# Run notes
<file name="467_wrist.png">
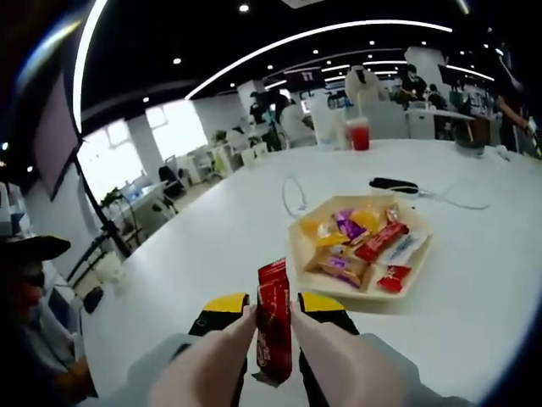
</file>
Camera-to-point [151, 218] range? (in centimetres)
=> 211.7 cm
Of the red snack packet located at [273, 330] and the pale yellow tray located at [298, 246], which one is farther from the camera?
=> The pale yellow tray
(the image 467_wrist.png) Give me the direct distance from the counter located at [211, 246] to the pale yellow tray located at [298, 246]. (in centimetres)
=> 19.9 cm
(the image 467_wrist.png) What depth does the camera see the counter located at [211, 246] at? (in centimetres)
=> 36.3 cm
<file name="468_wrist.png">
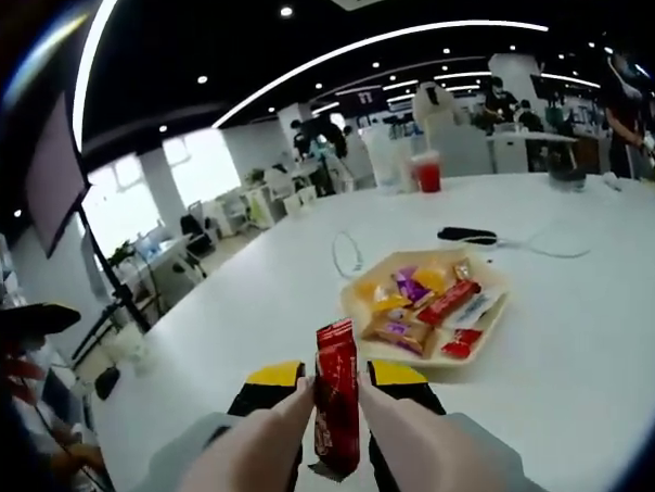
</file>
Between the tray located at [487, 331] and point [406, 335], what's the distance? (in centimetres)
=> 8.7 cm
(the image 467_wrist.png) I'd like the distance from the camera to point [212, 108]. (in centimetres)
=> 507.2 cm
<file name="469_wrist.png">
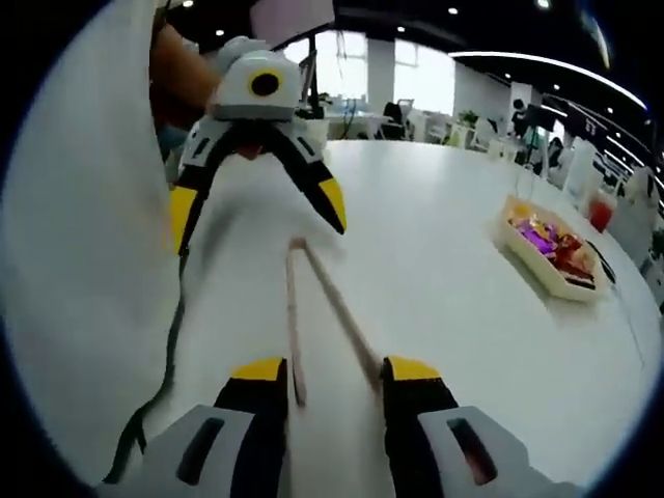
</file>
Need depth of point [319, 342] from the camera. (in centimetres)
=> 13.4 cm
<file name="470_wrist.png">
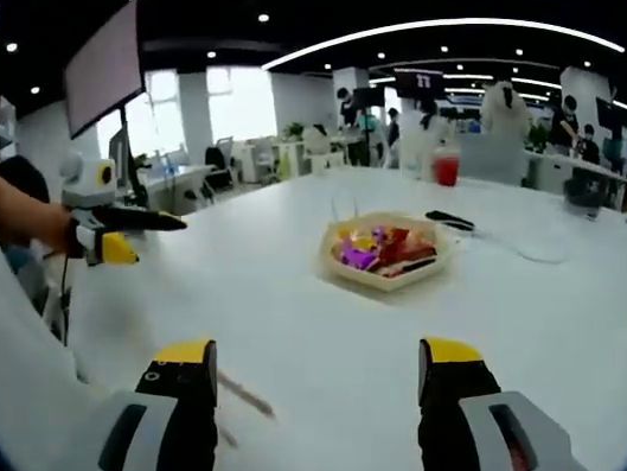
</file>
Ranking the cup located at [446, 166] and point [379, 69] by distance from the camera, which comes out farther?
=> Point [379, 69]
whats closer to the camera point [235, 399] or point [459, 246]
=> Point [235, 399]
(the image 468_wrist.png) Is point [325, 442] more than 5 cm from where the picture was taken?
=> Yes
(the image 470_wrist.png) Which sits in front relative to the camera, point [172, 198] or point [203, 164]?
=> Point [172, 198]
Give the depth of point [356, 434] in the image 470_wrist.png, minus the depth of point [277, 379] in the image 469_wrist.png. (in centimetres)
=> 6.8 cm
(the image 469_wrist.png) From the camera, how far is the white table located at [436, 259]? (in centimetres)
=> 19.4 cm
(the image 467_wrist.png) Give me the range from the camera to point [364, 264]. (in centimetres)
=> 19.3 cm
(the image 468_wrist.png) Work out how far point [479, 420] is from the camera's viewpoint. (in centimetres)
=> 11.9 cm
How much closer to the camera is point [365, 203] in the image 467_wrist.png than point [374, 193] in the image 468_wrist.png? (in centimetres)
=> 56.9 cm
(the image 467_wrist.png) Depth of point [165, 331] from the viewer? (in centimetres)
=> 18.9 cm
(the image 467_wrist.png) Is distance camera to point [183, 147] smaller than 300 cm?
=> No
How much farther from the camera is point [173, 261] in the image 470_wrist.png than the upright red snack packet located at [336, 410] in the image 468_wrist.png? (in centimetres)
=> 35.5 cm
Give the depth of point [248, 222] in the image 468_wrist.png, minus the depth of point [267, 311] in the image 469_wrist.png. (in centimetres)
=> 408.9 cm
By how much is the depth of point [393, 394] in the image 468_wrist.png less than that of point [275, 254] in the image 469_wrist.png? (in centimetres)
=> 12.9 cm
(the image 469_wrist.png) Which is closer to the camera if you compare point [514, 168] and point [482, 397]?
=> Point [482, 397]
